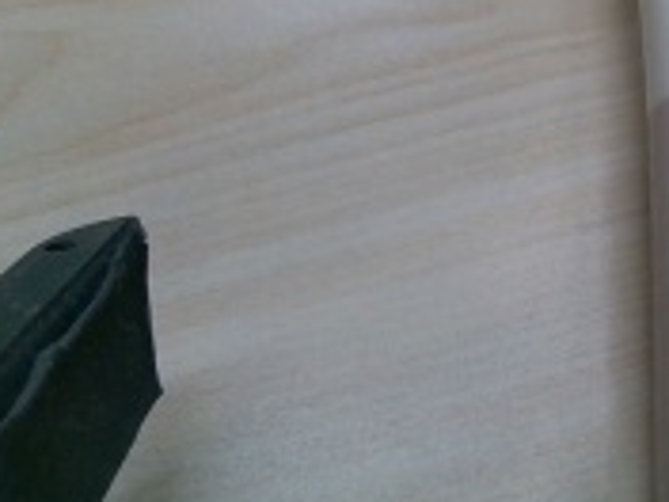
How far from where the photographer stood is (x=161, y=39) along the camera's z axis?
15.6 cm

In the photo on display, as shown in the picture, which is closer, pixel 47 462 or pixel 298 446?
pixel 47 462

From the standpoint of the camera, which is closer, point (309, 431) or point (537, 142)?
point (309, 431)

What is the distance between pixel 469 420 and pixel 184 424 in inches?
1.68

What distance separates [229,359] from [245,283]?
0.042 feet

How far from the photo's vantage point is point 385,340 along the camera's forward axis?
13.2 centimetres

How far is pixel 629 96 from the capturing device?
6.19 inches

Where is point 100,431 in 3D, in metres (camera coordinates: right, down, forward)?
(-0.023, 0.018, 0.084)

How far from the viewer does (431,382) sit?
0.129 m

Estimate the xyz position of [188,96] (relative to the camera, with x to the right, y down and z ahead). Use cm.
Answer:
(-2.6, -2.8, 15.0)

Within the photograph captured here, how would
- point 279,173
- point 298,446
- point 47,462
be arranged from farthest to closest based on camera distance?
point 279,173
point 298,446
point 47,462

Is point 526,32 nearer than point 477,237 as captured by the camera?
No

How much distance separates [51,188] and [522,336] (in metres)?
0.082

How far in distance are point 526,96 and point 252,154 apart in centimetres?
5.3

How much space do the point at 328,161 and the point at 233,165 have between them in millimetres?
17

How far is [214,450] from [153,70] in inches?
2.78

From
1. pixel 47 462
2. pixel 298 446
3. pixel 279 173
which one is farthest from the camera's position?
pixel 279 173

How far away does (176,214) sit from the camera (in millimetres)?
139

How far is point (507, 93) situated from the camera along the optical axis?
15.5 cm

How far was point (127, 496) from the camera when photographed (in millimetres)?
120

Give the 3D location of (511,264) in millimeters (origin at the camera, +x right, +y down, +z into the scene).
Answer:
(30, 2, 139)

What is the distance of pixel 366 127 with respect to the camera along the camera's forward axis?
0.150 m

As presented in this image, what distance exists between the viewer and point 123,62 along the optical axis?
0.153m
